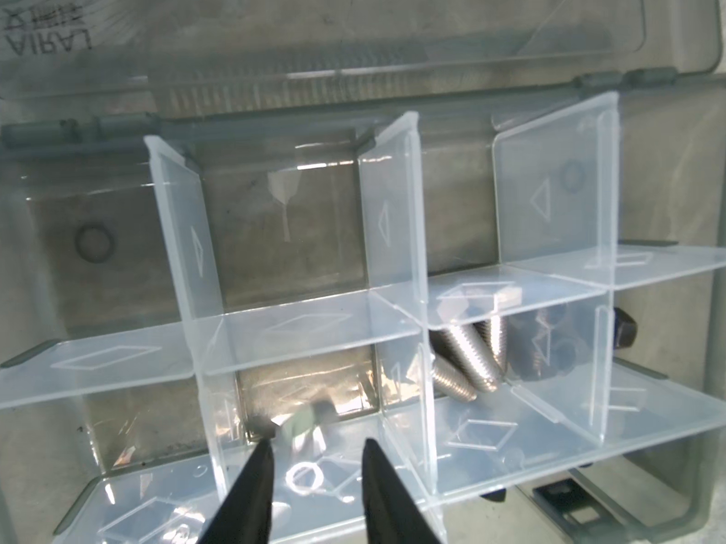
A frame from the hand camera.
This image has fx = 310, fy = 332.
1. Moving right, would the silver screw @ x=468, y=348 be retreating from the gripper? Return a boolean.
true
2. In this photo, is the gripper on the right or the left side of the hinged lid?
left
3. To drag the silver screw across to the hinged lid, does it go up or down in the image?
up
